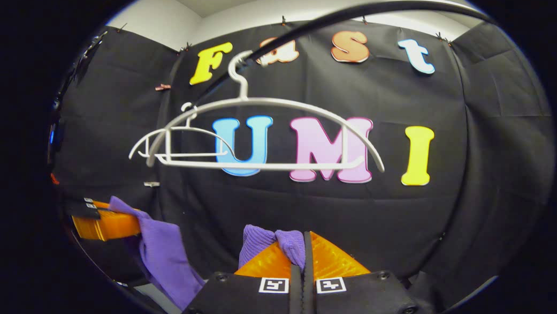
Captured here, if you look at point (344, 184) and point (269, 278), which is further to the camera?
point (344, 184)

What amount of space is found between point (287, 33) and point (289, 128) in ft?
1.965

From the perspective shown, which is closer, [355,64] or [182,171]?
[355,64]

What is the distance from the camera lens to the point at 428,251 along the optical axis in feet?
1.926

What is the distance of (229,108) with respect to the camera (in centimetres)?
81.0

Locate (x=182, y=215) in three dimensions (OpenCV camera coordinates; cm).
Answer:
(-66.5, 43.9, 96.8)

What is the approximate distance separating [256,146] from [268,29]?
817 millimetres

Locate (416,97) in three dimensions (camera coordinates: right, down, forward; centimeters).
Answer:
(63.9, -32.6, 56.8)

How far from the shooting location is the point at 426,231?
0.591 m

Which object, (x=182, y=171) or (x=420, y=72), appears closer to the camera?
(x=420, y=72)

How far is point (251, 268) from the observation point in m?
0.082

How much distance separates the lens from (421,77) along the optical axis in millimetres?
541

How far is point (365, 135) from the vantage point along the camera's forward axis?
657 mm

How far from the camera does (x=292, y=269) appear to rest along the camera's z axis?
0.082 m

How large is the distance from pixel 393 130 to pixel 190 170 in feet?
3.557

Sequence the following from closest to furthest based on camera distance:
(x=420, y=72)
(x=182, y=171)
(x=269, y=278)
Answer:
(x=269, y=278)
(x=420, y=72)
(x=182, y=171)

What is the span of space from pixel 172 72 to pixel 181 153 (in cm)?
67.1

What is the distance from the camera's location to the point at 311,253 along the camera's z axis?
0.097 m

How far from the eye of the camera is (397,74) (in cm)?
58.5

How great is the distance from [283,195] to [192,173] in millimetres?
550

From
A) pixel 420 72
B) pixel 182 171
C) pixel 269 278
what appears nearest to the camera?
pixel 269 278

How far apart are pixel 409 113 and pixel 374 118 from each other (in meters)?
0.187

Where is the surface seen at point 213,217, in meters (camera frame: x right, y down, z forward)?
(-0.392, 0.399, 0.907)
